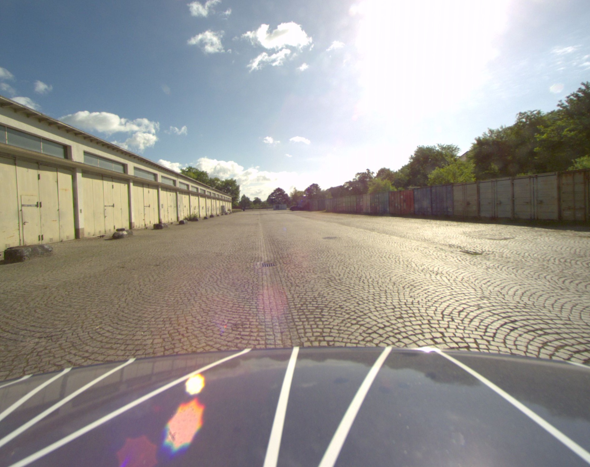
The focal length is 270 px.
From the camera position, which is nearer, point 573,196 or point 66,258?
point 66,258

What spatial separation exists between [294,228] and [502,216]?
12997 millimetres

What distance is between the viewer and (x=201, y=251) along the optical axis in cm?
1073

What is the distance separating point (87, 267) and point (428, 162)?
58.9 m

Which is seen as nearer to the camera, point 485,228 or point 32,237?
point 32,237

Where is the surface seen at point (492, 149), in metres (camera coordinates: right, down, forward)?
(29.15, -12.48, 39.30)

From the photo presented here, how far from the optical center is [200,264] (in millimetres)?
8327

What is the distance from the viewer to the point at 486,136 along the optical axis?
41628 mm

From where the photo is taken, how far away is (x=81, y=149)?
567 inches

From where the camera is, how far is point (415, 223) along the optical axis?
18.7 meters

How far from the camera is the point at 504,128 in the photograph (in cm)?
4003

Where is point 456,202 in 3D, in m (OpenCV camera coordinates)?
(12.14, -2.34, 20.34)

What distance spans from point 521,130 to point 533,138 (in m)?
1.92

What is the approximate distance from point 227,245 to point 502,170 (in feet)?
161

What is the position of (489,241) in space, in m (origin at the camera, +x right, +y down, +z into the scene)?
(7.49, 0.26, 10.56)

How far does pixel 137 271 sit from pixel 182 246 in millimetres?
4477

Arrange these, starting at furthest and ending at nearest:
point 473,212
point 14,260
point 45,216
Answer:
point 473,212
point 45,216
point 14,260

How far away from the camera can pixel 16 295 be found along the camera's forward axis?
558 cm

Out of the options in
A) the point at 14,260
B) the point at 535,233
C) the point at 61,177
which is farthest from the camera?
the point at 61,177

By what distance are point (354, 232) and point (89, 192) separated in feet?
49.8

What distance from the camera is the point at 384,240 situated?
1220 cm

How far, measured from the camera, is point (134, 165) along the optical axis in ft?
67.4
